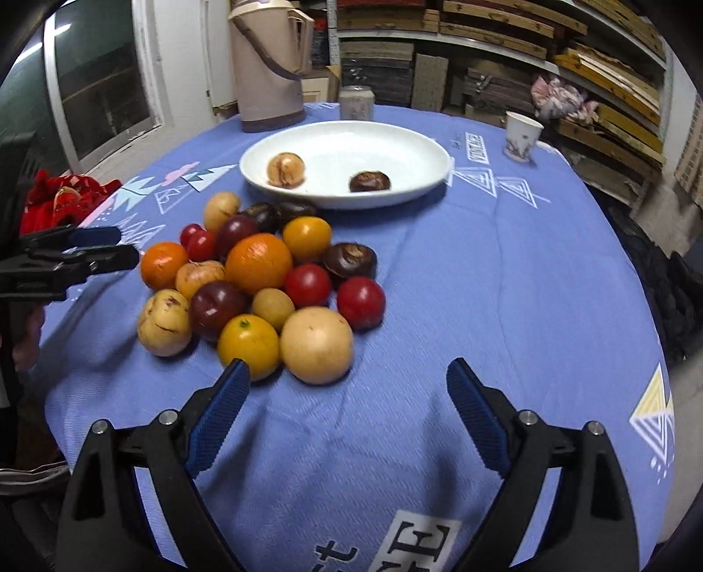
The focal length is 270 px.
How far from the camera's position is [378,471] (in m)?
0.114

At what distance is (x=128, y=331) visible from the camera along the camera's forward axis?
0.560 ft

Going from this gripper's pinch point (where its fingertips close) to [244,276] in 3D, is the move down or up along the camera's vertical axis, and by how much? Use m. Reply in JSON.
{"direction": "up", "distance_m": 0.045}

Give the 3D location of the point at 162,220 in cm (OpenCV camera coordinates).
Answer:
(-23.8, -8.9, 28.0)

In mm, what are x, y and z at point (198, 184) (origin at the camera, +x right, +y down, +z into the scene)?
(-223, -158, 339)

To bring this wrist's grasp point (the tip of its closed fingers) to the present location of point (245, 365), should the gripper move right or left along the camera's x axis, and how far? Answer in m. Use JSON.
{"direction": "left", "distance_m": 0.043}

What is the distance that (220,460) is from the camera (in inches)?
4.54

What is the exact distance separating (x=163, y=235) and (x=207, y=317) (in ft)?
0.621

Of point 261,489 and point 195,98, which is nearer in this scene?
point 261,489

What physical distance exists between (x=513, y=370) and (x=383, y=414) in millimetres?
90

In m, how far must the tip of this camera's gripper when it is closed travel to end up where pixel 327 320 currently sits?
0.028

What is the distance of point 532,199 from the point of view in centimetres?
28.5

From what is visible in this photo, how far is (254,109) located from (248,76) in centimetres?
8.1

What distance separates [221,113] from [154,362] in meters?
1.721

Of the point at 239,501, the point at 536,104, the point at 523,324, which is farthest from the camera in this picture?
the point at 536,104

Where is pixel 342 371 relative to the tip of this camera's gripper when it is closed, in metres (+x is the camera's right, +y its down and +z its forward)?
(-0.004, 0.008, 0.014)

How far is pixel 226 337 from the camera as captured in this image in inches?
5.30

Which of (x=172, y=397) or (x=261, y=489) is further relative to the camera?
(x=172, y=397)

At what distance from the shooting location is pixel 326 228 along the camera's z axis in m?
0.200

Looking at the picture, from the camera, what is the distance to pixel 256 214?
0.762 ft

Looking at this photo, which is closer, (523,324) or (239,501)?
(239,501)

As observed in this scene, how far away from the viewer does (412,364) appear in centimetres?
15.5

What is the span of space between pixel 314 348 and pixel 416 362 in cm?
6.4

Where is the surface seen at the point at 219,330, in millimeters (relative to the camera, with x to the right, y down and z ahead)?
(-77, 25, 148)

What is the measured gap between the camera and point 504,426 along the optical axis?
0.208ft

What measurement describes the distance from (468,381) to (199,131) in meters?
1.741

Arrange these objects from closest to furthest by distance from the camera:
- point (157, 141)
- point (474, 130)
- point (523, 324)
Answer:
point (523, 324), point (474, 130), point (157, 141)
